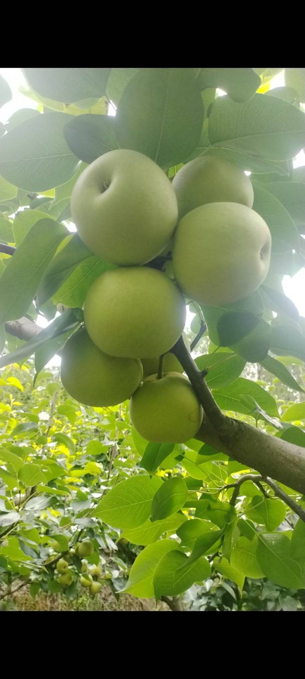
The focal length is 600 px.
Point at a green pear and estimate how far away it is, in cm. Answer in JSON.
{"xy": [124, 207], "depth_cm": 41.5}
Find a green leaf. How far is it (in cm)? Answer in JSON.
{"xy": [161, 115], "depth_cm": 44.3}
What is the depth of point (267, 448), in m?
0.552
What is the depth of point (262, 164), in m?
0.503
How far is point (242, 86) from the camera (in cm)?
44.6
